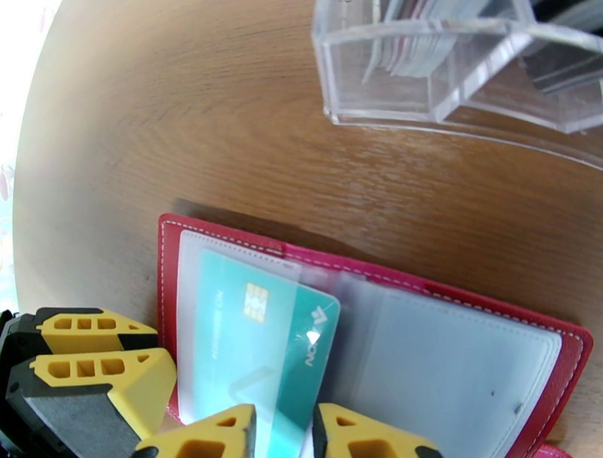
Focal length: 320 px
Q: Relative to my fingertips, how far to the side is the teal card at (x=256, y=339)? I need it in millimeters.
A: left: 16 mm
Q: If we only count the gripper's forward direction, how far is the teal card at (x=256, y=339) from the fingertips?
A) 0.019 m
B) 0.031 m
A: A
